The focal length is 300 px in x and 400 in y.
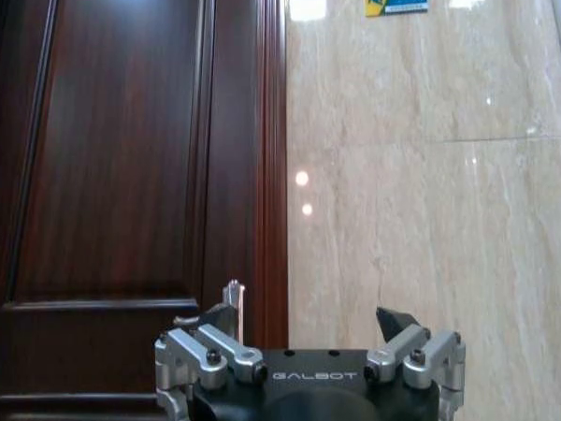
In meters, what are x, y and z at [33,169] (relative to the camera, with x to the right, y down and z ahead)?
(-0.595, -0.073, 0.745)

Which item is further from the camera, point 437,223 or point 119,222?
point 119,222

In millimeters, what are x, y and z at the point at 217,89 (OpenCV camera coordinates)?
(-153, -221, 746)

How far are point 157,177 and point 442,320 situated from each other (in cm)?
63.5

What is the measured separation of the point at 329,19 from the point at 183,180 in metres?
0.422

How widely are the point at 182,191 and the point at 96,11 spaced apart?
0.463 meters

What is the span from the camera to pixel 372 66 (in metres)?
0.619

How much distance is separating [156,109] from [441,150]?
2.091ft

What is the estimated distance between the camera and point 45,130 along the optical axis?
761 mm

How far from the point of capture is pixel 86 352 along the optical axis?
67.2 cm

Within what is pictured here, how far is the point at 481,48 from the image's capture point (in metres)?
0.593

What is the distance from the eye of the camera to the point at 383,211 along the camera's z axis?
555 millimetres

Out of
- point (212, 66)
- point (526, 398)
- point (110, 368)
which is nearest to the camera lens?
point (526, 398)

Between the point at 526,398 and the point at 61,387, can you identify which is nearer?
the point at 526,398

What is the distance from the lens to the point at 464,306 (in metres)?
0.506

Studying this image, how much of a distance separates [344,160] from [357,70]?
0.152 meters

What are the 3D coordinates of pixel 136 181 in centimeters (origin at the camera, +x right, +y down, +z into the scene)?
(-33.7, -5.0, 72.0)

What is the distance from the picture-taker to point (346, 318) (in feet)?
1.729

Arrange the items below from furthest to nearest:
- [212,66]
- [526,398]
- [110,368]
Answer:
1. [212,66]
2. [110,368]
3. [526,398]

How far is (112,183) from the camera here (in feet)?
2.373

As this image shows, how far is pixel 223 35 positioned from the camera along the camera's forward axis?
77.4cm

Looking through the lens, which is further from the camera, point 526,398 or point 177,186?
point 177,186

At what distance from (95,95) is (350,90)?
619 mm
